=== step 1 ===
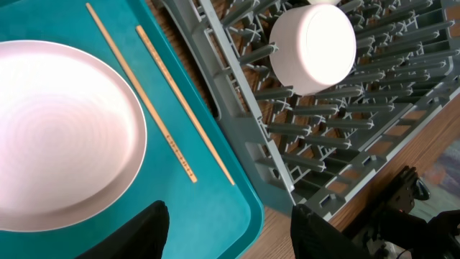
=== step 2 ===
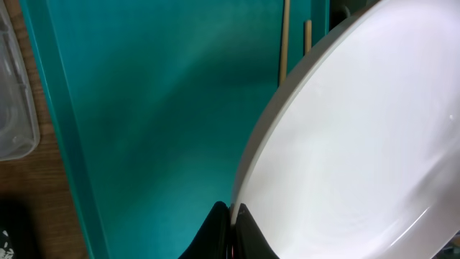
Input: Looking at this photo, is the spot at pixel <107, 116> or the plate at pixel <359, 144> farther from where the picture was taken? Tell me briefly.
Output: It would be the spot at pixel <107, 116>.
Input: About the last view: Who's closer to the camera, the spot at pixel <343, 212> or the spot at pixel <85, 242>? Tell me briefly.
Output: The spot at pixel <343, 212> is closer to the camera.
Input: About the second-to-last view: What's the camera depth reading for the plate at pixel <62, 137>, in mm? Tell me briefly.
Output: Somewhere near 247 millimeters.
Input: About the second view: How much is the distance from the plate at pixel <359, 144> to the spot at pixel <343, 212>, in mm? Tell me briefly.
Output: Around 43 millimeters.
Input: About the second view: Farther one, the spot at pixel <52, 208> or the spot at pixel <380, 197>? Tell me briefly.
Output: The spot at pixel <52, 208> lies farther out.
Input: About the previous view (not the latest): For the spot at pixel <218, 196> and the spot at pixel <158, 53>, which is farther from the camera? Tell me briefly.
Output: The spot at pixel <218, 196>.
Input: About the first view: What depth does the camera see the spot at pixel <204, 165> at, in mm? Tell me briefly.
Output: I'd say 318 millimeters.
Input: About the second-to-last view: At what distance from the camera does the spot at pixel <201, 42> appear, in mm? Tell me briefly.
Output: Around 251 millimeters.
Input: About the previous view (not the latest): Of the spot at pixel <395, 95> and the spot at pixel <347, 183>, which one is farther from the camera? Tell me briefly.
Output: The spot at pixel <395, 95> is further away.
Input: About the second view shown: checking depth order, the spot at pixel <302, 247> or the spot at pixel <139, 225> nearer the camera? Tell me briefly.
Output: The spot at pixel <302, 247>, I think.
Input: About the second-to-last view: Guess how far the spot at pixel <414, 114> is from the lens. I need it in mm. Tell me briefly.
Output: It's roughly 390 millimeters from the lens.
